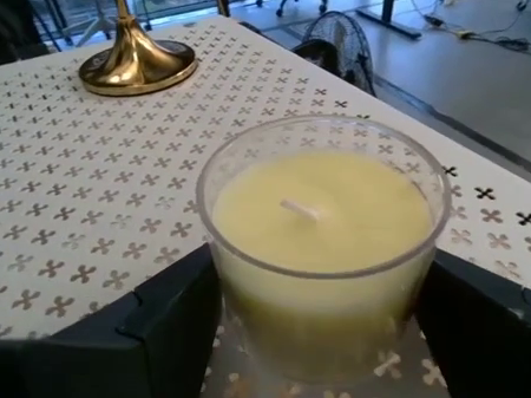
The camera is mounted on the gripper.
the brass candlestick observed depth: 20.5 cm.
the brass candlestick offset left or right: Left 8.9 cm.
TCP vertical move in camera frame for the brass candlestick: Up.
